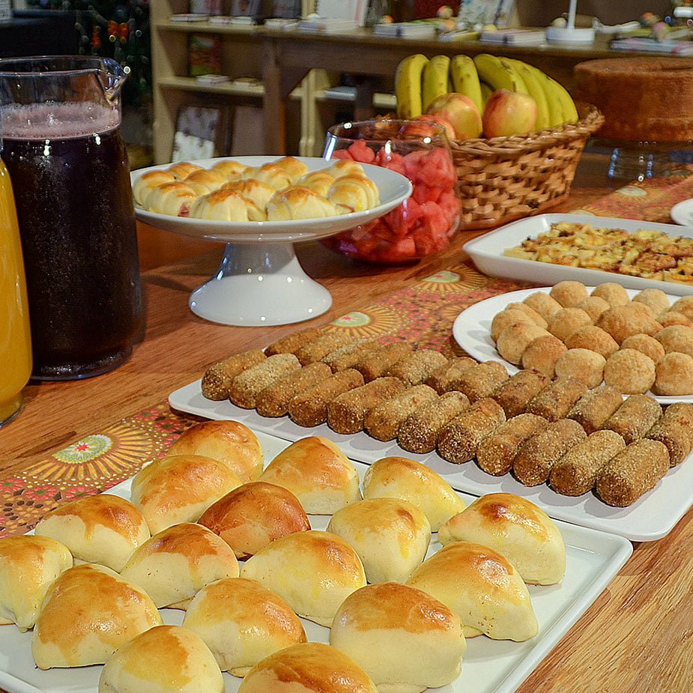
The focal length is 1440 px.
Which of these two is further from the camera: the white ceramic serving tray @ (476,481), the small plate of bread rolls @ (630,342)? small plate of bread rolls
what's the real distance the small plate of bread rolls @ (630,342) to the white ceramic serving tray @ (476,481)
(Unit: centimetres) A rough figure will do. 26
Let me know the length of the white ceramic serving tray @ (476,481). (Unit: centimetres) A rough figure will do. 34
